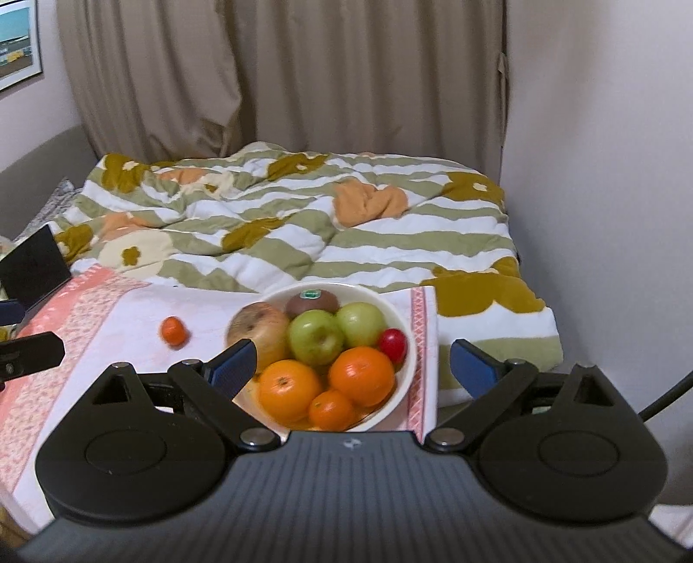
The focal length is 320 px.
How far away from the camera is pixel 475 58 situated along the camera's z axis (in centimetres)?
103.5

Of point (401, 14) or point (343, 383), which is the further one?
point (401, 14)

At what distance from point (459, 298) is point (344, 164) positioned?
2.598 feet

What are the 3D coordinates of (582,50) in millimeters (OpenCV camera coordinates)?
(553, -520, 485)

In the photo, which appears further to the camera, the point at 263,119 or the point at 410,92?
the point at 263,119

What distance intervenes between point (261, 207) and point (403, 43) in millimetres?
856

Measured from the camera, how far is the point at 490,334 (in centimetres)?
46.4

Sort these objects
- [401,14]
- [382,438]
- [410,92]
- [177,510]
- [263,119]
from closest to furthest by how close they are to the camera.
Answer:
[177,510], [382,438], [401,14], [410,92], [263,119]

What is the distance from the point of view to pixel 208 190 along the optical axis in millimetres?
1055

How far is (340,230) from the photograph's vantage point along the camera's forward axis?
86.8 centimetres

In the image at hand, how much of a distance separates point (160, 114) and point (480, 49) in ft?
4.724

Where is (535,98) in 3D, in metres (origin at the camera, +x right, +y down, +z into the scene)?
(0.582, -0.534, 0.803)

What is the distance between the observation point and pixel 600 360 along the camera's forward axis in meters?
0.534

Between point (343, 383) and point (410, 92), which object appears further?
point (410, 92)

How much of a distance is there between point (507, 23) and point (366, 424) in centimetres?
134.8

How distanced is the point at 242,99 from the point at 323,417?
4.551 ft

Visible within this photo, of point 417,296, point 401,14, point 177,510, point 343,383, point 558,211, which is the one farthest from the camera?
point 401,14

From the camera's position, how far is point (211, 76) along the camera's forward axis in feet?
3.593

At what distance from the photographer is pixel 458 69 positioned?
3.583 feet

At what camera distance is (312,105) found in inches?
50.91

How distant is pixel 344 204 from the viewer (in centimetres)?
88.3

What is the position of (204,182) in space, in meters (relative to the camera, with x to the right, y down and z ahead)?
(-0.545, -0.314, 1.085)

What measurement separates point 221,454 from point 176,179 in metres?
1.272
